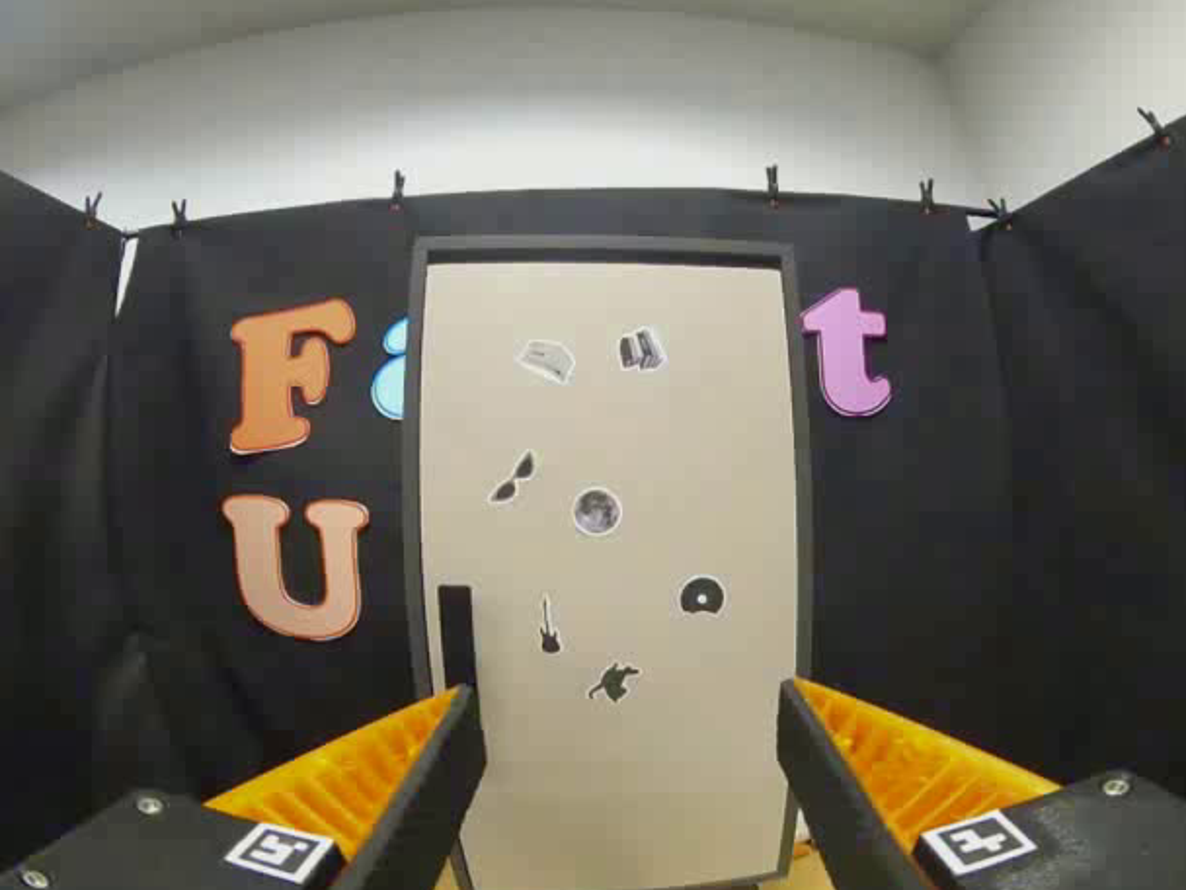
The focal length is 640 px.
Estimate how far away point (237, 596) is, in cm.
98.1
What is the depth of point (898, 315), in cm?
120.0
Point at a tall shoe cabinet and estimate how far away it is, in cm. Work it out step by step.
Location: (607, 559)
Opposite edges: (424, 580), (808, 571)
Apparent span = √((808 − 424)² + (580 − 571)²) = 384 px
Actual span ≈ 34.6 cm
Distance from the camera = focal length × actual span / apparent span = 640 × 34.6 / 384 = 57.7 cm
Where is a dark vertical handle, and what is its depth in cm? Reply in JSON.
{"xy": [457, 637], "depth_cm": 51.4}
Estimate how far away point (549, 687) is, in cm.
52.4
